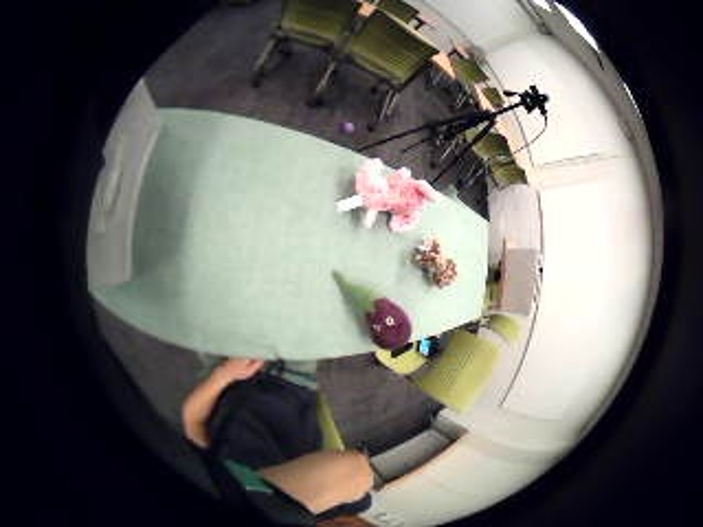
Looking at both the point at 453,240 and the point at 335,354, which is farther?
the point at 453,240

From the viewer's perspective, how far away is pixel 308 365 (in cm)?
47.6

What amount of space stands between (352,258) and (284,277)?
0.450 ft

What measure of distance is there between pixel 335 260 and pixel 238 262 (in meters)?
0.17

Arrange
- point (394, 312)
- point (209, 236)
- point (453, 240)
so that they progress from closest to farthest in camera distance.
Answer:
point (209, 236) → point (394, 312) → point (453, 240)

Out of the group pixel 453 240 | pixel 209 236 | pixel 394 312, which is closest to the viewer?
pixel 209 236

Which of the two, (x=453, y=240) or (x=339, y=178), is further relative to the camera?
(x=453, y=240)

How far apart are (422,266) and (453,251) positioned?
0.573ft

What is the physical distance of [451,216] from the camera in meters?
0.51

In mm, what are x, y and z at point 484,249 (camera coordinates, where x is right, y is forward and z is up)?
(595, 651, 21)

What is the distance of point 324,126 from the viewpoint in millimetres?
1018

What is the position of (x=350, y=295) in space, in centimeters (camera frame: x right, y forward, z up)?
(-1.2, 31.2, -8.0)

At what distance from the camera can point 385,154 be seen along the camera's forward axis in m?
1.27

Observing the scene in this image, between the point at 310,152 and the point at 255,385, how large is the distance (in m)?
0.56

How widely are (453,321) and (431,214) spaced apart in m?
0.40

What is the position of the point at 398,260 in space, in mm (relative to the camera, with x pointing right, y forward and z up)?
(102, 399, -16)

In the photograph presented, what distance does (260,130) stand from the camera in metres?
0.23

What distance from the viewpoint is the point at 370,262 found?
35.8 cm

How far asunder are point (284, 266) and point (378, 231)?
21.2 centimetres

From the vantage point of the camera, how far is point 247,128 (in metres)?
0.21

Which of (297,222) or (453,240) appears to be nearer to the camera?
(297,222)

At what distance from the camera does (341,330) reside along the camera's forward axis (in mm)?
324

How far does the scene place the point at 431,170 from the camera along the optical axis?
1526mm
